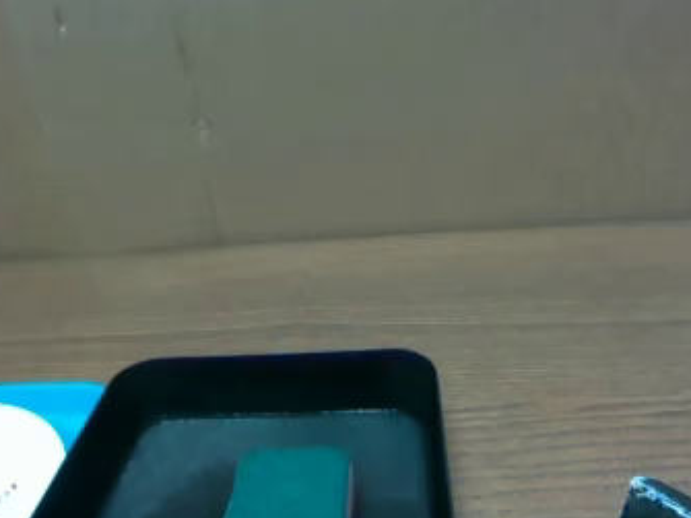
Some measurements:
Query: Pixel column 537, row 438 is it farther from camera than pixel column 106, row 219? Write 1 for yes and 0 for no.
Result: 0
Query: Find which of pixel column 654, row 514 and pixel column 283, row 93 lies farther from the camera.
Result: pixel column 283, row 93
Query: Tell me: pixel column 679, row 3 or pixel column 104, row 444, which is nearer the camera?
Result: pixel column 104, row 444
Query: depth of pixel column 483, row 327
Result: ~48.0 centimeters
